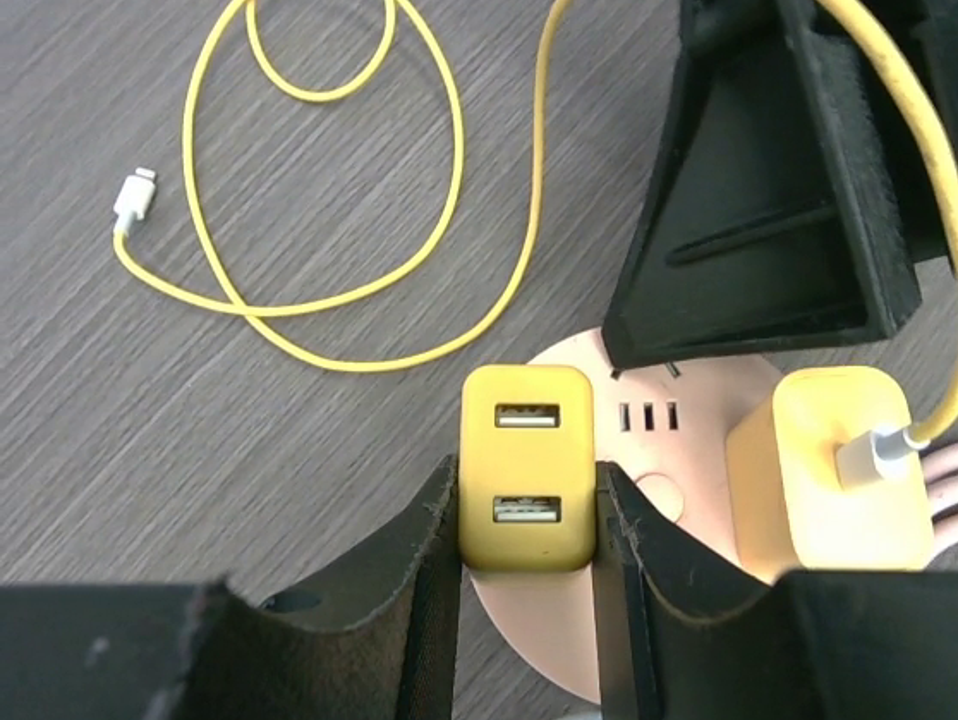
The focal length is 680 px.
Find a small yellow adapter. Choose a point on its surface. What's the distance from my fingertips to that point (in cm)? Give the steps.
Where the fingertips would meet: pixel (535, 474), depth ≈ 14.9 cm
Small yellow adapter: pixel (527, 414), depth ≈ 12.9 cm
Ahead = object depth - fingertip depth = 12.9 - 14.9 = -2.0 cm
Right of the fingertips ≈ -0.1 cm
Down from the fingertips ≈ -1.4 cm
Total distance = sqrt(ahead^2 + right^2 + down^2) = sqrt((-2.0)^2 + (-0.1)^2 + (-1.4)^2) = 2.4 cm
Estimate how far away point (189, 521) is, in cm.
20.9
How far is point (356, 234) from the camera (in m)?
0.23
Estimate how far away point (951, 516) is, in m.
0.19
